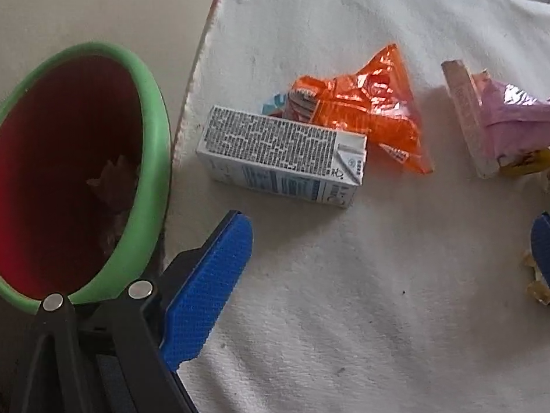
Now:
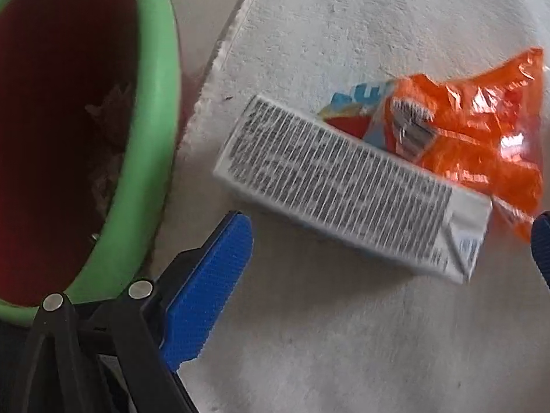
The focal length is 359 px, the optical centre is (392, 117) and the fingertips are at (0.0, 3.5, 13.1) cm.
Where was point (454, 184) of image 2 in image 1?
[338, 130]
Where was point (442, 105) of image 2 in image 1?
[321, 88]
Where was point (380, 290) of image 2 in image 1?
[320, 226]
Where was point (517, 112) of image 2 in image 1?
[389, 90]
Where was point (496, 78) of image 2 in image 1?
[365, 70]
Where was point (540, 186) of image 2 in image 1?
[417, 133]
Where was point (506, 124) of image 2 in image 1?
[375, 95]
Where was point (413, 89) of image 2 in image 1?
[302, 84]
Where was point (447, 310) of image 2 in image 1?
[374, 233]
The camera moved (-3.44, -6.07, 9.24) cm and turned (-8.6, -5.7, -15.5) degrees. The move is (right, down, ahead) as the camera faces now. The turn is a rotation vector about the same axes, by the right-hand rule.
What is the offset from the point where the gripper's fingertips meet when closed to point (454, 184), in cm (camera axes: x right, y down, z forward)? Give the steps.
Match in image 1: (338, 130)
Lens distortion: small
Without the rotation = (338, 130) rotated by (8.6, 5.7, 15.5) degrees = (379, 67)
Shift in y = 67 - 184 = -117 px
Pixels from centre = 67 - 117 = -50 px
Depth = (focal length * move down - pixels from centre * move ahead) / shift = (359 * (-6.07) - (-50) * 9.24) / (-117) = (-2179.13 - (-462)) / (-117) = -1717.13 / (-117) = 14.7 cm
Right of the camera = (x - centre x) * depth / focal length = (454 - 392) * 14.7 / 359 = 2.5 cm
Down from the camera = (y - centre y) * depth / focal length = (184 - 117) * 14.7 / 359 = 2.7 cm
Offset = (right, down, depth) - fingertips = (2.5, 2.7, 14.7) - (0.0, 3.5, 13.1) = (2.5, -0.8, 1.6) cm
Is that point where the fingertips would close? no
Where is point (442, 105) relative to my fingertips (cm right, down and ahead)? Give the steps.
Match in image 1: (321, 88)
Lens distortion: small
Without the rotation = (321, 88) rotated by (8.6, 5.7, 15.5) degrees = (373, 21)
Shift in y = 21 - 105 = -84 px
Pixels from centre = 21 - 117 = -96 px
Depth = (focal length * move down - pixels from centre * move ahead) / shift = (359 * (-6.07) - (-96) * 9.24) / (-84) = (-2179.13 - (-887.04)) / (-84) = -1292.09 / (-84) = 15.4 cm
Right of the camera = (x - centre x) * depth / focal length = (442 - 392) * 15.4 / 359 = 2.1 cm
Down from the camera = (y - centre y) * depth / focal length = (105 - 117) * 15.4 / 359 = -0.5 cm
Offset = (right, down, depth) - fingertips = (2.1, -0.5, 15.4) - (0.0, 3.5, 13.1) = (2.1, -4.0, 2.3) cm
Is that point where the fingertips would close? no
